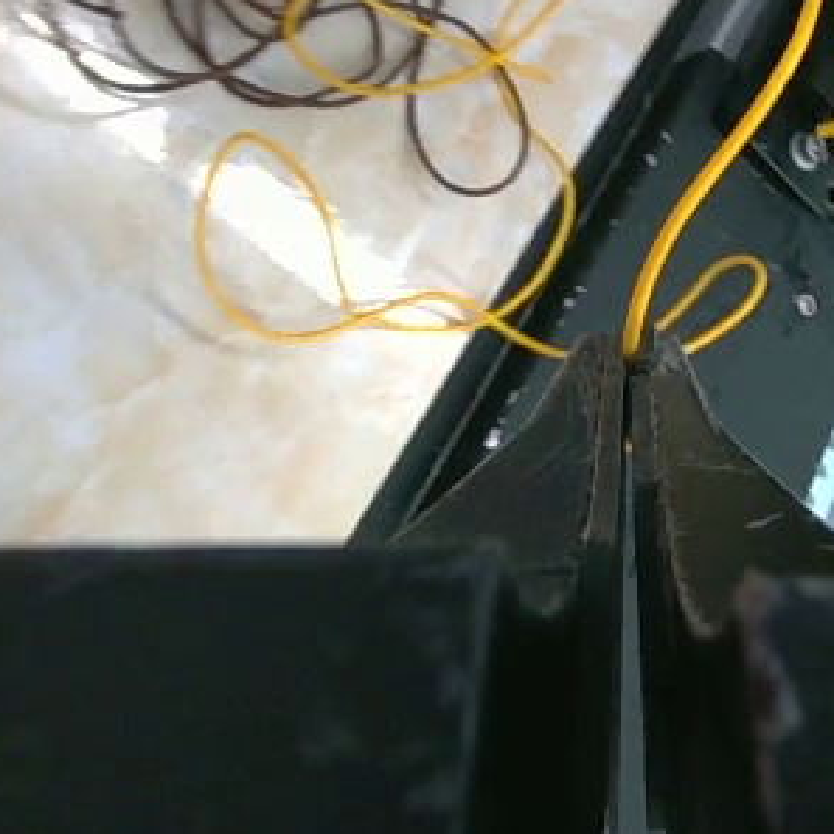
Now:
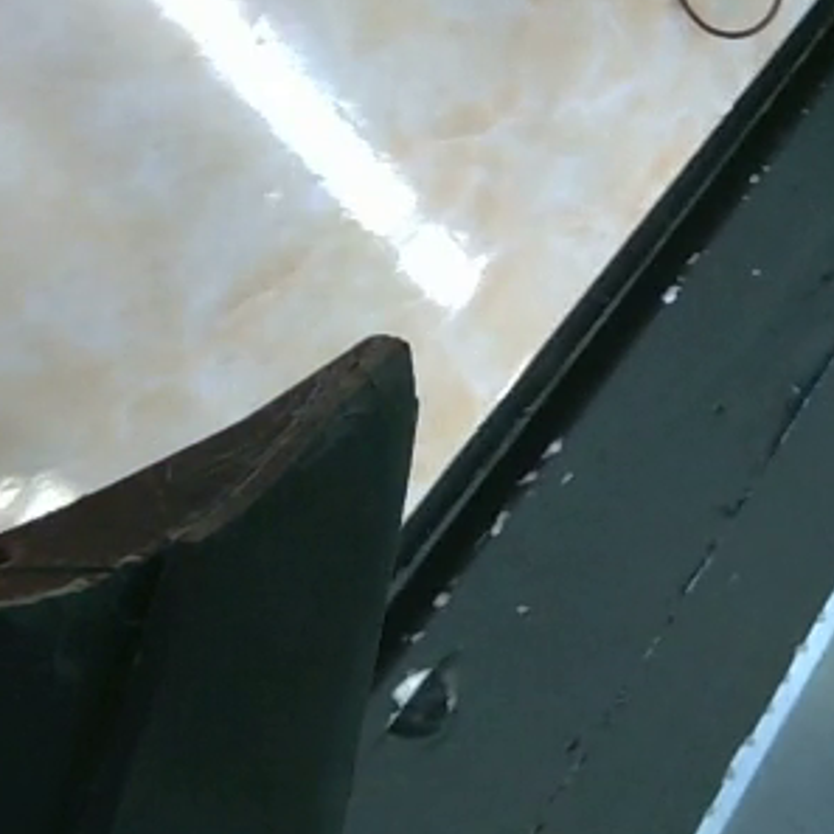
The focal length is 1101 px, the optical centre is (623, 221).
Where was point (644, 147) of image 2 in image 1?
[438, 299]
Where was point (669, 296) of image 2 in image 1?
[492, 440]
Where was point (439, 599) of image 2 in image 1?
hidden
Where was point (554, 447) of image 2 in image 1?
hidden
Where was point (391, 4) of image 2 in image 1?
[128, 222]
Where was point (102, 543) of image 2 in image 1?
on the gripper
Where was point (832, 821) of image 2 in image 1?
out of view
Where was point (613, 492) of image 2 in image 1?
hidden
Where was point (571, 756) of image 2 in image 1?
out of view
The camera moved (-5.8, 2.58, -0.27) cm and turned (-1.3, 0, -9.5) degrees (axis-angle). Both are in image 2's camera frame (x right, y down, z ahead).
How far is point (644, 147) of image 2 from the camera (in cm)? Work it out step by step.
Same point in image 1: (438, 299)
Lens distortion: small
With the camera's turn undone = (438, 299) rotated by (1.3, 0, 9.5) degrees = (430, 242)
Parallax in x = 430 − 644 = -214 px
Pixels from centre = 430 − 623 = -193 px
Depth = (focal length × move right − pixels from centre × move ahead) ÷ parallax = (1101 × (-5.8) − (-193) × (-0.27)) ÷ (-214) = (-6385.8 − 52.11) ÷ (-214) = -6437.91 ÷ (-214) = 30.1 cm
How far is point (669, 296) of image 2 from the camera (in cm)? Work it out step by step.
Same point in image 1: (492, 440)
Lens distortion: small
With the camera's turn undone = (492, 440) rotated by (1.3, 0, 9.5) degrees = (460, 390)
Parallax in x = 460 − 669 = -209 px
Pixels from centre = 460 − 623 = -163 px
Depth = (focal length × move right − pixels from centre × move ahead) ÷ parallax = (1101 × (-5.8) − (-163) × (-0.27)) ÷ (-209) = (-6385.8 − 44.01) ÷ (-209) = -6429.81 ÷ (-209) = 30.8 cm
